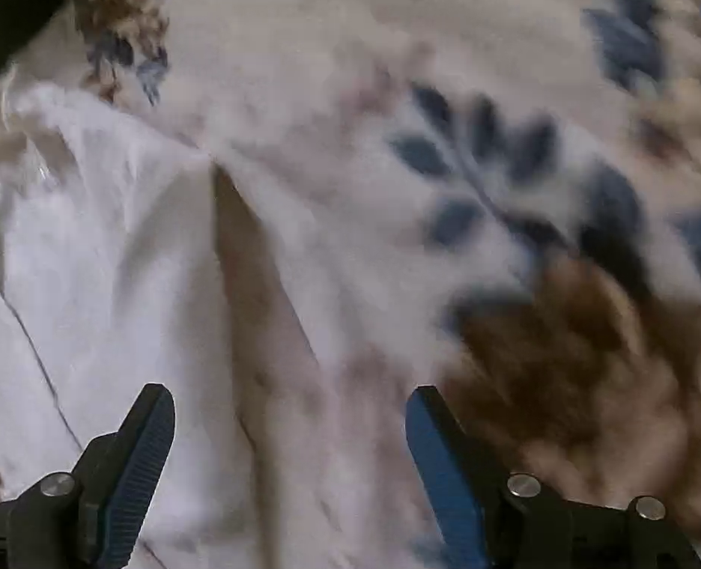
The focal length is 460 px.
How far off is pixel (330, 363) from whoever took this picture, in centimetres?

About 18.7 centimetres from the camera.

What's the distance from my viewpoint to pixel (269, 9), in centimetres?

16.2 centimetres.

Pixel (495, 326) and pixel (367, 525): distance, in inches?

Roughly 4.5 inches.

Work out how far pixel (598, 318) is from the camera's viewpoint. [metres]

Somewhere near 0.146 metres.

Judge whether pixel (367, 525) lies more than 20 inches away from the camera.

no

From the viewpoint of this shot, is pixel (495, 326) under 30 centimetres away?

yes

